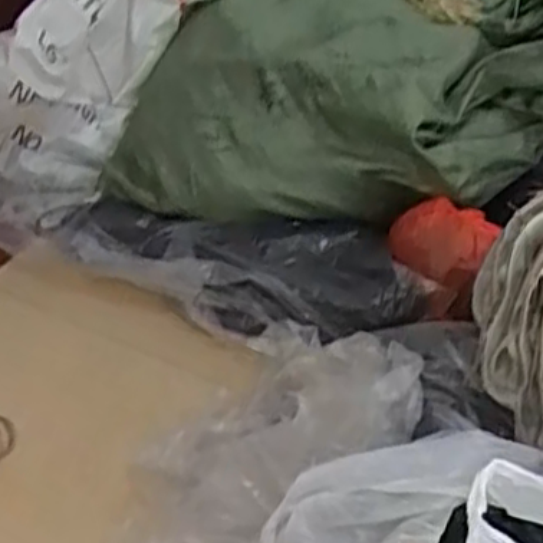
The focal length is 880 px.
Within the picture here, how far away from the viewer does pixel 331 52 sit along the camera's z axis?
4.236ft

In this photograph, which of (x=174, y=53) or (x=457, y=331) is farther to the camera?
(x=174, y=53)

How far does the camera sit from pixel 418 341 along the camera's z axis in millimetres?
978

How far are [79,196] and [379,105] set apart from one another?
0.47m

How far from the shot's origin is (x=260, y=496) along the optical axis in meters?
0.82

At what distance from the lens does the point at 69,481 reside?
1084mm

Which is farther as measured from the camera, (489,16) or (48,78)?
(489,16)

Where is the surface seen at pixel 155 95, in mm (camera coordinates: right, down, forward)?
(-197, -299, 1483)

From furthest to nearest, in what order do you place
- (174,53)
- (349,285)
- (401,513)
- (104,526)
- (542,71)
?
1. (174,53)
2. (542,71)
3. (349,285)
4. (104,526)
5. (401,513)

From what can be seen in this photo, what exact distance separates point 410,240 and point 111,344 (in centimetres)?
43.6

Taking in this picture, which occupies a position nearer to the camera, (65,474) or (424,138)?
(65,474)

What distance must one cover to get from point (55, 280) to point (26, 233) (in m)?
0.10

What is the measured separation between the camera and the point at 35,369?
1.23 meters

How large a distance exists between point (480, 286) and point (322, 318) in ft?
0.70

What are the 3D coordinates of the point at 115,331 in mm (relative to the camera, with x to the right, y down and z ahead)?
(-218, 83, 1232)

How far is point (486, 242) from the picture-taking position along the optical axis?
1.19 meters

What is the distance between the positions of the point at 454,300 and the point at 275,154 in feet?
1.26

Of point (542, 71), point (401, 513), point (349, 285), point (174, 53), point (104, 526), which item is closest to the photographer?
point (401, 513)

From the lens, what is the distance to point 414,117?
121.2 centimetres

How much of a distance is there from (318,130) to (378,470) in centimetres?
69.7

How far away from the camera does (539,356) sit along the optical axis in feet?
2.96

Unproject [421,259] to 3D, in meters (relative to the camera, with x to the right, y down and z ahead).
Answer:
(0.200, -0.016, 1.174)

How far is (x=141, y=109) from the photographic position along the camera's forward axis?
4.799ft
